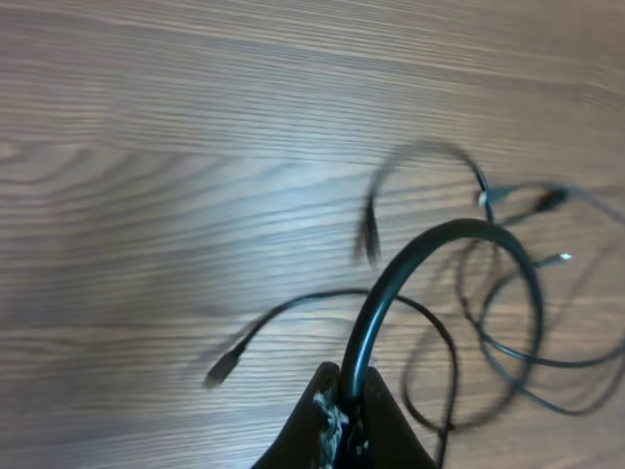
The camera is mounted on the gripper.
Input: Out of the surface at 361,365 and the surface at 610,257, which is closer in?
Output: The surface at 361,365
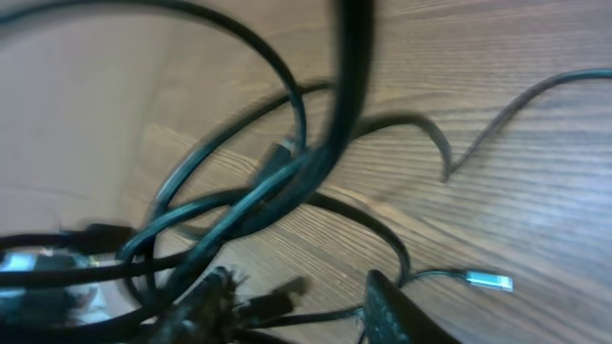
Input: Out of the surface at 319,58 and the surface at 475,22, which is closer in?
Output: The surface at 475,22
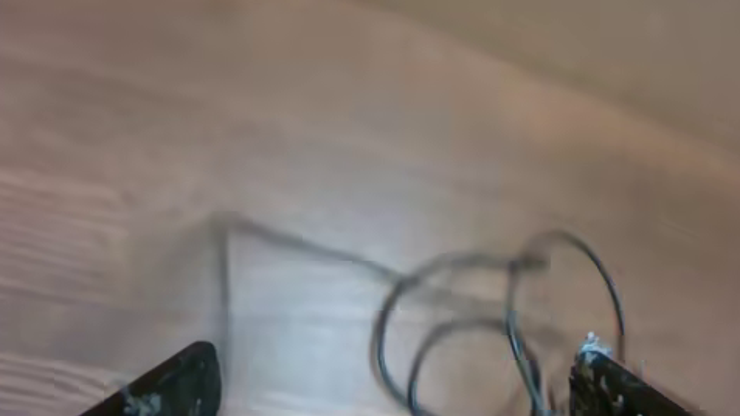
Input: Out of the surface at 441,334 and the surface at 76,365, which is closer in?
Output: The surface at 76,365
